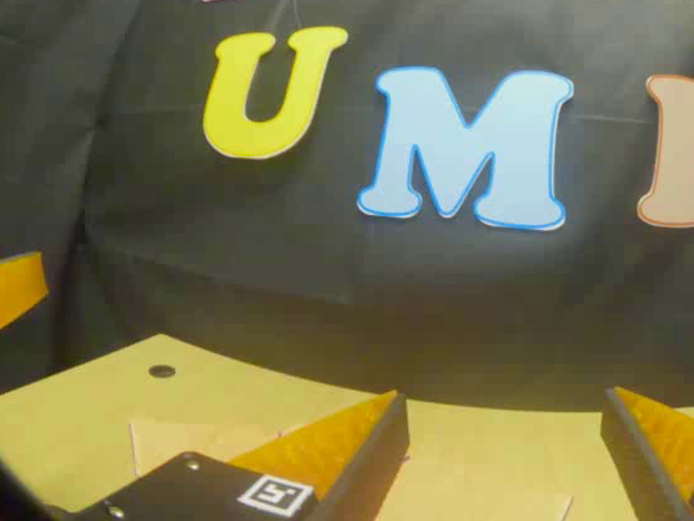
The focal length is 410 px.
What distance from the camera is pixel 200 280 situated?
81.8 centimetres

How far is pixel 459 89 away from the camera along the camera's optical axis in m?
0.608

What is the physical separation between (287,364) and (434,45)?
72.6cm

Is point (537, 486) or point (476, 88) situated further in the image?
point (476, 88)

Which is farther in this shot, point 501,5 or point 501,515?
point 501,5

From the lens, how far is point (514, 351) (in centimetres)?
60.5

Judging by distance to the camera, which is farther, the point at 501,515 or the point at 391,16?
the point at 391,16

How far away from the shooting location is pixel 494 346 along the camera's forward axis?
61.6cm

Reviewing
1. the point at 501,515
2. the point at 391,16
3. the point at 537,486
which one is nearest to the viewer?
the point at 501,515

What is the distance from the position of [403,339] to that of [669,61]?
0.741m

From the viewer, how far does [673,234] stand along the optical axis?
482 mm

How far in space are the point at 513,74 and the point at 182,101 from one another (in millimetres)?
739

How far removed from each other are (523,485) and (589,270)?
39.2 centimetres

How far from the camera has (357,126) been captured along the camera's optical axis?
0.680 meters

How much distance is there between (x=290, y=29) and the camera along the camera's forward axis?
73.9 cm

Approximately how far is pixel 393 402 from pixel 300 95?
714mm

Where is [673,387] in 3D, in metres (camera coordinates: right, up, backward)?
(0.541, -0.285, -0.501)

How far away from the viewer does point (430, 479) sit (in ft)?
1.438

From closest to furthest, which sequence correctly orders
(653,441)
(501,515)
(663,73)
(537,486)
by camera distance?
(653,441) < (501,515) < (537,486) < (663,73)

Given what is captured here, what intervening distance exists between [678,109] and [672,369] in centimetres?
53.3

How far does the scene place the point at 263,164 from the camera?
29.55 inches

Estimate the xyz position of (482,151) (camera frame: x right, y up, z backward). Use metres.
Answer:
(0.213, 0.201, -0.598)

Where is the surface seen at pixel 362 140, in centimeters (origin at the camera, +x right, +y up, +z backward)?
(1.8, 23.4, -67.7)
